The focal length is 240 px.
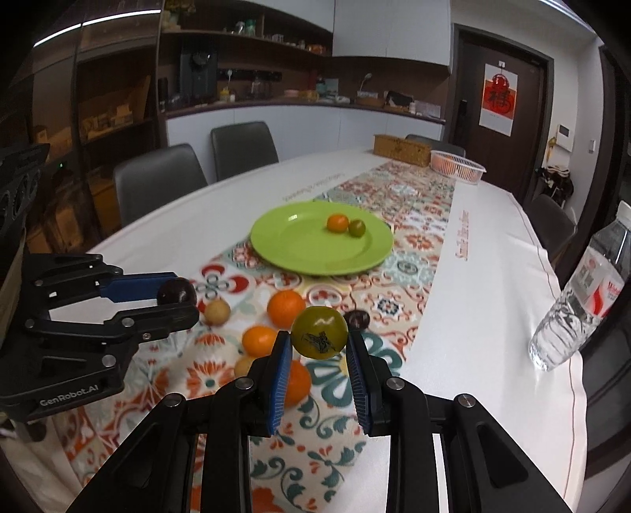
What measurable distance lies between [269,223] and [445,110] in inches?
82.49

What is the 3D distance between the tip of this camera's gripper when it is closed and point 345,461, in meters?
0.111

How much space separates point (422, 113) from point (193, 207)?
205.0 centimetres

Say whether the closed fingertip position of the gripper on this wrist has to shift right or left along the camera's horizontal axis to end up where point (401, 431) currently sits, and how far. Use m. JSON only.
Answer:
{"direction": "right", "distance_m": 0.022}

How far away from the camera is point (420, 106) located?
1.615 metres

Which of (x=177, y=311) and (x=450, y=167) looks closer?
(x=177, y=311)

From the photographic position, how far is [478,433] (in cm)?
5.1

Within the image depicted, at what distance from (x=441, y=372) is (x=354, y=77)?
2.510m

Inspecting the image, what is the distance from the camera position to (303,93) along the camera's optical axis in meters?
1.714

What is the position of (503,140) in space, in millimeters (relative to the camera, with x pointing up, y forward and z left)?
(1208, 1509, -1699)

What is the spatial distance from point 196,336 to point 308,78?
252.9cm

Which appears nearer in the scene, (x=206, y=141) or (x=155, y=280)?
(x=155, y=280)

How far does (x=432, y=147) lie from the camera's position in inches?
42.16

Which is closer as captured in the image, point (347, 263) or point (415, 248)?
point (347, 263)

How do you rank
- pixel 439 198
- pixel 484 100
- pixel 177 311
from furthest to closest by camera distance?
1. pixel 484 100
2. pixel 439 198
3. pixel 177 311

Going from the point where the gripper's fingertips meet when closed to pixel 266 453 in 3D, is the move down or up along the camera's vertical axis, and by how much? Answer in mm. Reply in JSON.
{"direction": "down", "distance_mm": 103}

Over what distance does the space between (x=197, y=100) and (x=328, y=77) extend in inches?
58.07

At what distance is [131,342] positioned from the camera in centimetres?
8.6

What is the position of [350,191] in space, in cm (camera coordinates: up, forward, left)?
(19.7, 57.4, -7.6)

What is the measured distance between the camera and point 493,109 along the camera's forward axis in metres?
1.408

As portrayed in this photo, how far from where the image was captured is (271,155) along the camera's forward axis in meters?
1.205

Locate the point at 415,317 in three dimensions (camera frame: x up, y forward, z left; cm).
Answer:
(-5.3, 26.4, -11.2)

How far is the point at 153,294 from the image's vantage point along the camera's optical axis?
0.140 m

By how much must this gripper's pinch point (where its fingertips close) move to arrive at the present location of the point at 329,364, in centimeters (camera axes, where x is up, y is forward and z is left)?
(-4.9, 8.5, -0.8)

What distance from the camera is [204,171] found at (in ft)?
3.331

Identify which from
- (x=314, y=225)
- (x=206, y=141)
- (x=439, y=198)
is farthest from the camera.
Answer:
(x=206, y=141)

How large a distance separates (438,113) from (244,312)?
2210 mm
